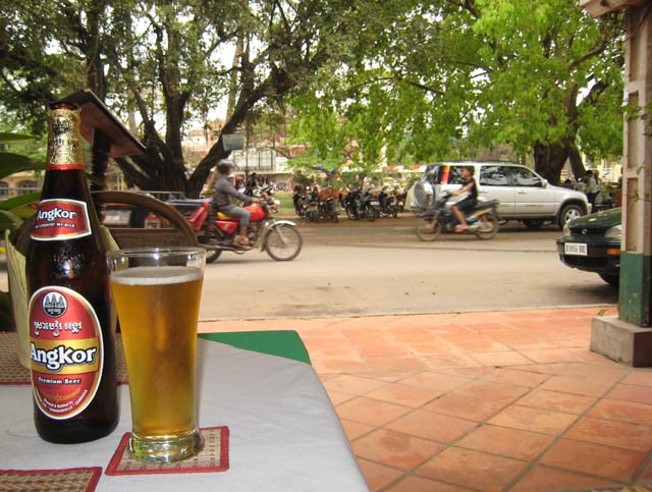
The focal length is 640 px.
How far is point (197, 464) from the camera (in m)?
0.765
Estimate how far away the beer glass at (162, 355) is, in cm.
82.1
